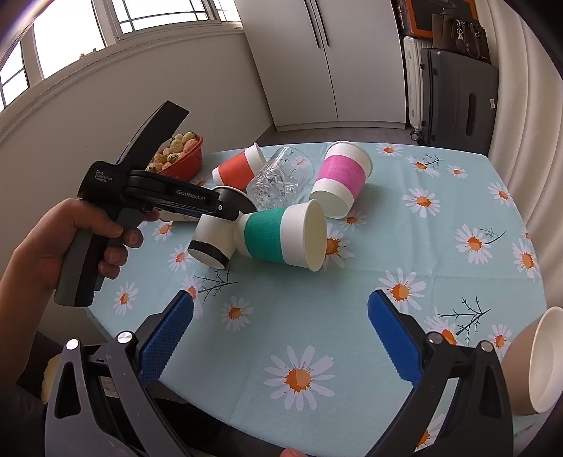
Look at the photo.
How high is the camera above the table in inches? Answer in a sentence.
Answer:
It's 8.3 inches up.
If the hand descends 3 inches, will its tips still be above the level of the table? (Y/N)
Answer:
Y
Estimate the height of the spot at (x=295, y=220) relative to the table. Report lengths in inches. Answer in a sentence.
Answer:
Its height is 2.7 inches.
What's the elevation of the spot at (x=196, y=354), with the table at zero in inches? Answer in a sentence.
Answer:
Its height is 0.0 inches.
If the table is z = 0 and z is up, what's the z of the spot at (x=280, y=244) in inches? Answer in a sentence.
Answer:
It's 2.0 inches up.
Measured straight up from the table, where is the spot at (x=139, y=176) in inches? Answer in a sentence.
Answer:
It's 6.6 inches up.
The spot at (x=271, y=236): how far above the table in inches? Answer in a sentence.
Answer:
Its height is 2.2 inches.
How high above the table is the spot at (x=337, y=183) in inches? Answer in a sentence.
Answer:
Its height is 2.1 inches.
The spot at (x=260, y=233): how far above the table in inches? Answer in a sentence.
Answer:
It's 2.1 inches up.
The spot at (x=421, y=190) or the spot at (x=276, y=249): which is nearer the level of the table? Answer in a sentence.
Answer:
It's the spot at (x=421, y=190).
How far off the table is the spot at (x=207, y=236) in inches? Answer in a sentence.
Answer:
It's 2.1 inches up.
